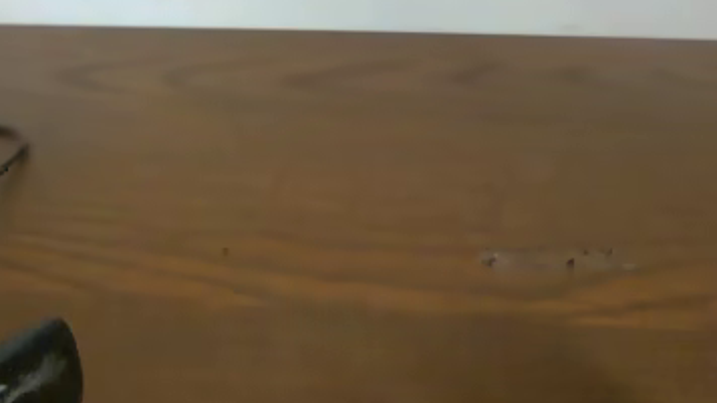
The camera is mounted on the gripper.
- the spot at pixel (335, 105) camera distance: 19 inches
- range to the spot at pixel (713, 248): 14 inches
- camera range to the spot at pixel (526, 254): 14 inches
- the spot at pixel (575, 331) camera range: 12 inches
